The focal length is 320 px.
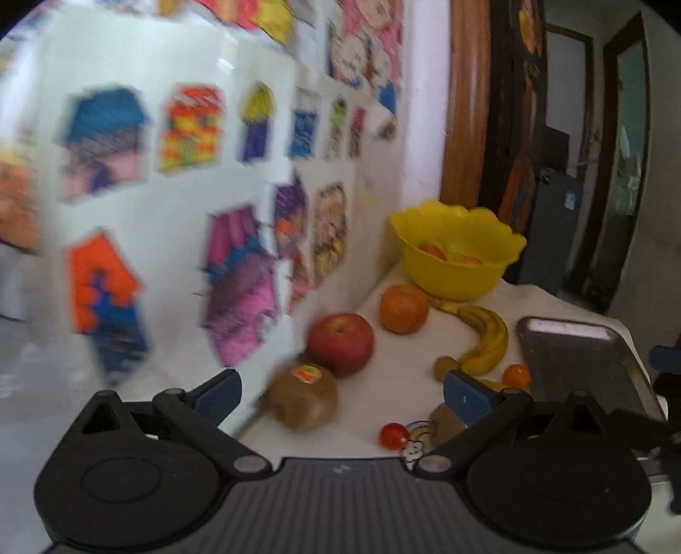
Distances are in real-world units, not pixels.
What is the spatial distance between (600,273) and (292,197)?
2.51 m

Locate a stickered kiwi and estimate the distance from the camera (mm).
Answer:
(304,396), 246 mm

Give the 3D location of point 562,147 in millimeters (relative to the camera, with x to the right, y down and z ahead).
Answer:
(1538, -1043, 1640)

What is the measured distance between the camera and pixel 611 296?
127.6cm

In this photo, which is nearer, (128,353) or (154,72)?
(154,72)

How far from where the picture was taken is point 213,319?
194 millimetres

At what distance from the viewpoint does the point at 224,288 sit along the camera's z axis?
0.20m

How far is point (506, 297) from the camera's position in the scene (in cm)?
50.3

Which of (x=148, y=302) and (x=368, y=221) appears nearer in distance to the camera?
(x=148, y=302)

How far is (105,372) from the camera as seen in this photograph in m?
0.12

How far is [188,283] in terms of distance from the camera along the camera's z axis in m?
0.17

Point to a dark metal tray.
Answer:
(583, 363)

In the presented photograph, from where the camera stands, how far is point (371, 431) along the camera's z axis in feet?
0.88

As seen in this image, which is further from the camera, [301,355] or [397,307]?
[397,307]

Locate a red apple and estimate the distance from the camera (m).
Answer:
[341,344], 0.303 m

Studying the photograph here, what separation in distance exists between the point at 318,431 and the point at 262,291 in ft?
0.44

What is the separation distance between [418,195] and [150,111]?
1.766ft

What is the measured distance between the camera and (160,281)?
0.15 meters

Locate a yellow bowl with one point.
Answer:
(455, 255)

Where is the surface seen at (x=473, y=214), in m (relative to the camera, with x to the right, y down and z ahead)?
(0.241, -0.153, 0.539)

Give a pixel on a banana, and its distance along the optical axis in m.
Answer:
(485,340), 0.354 m

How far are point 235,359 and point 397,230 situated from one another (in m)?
0.35
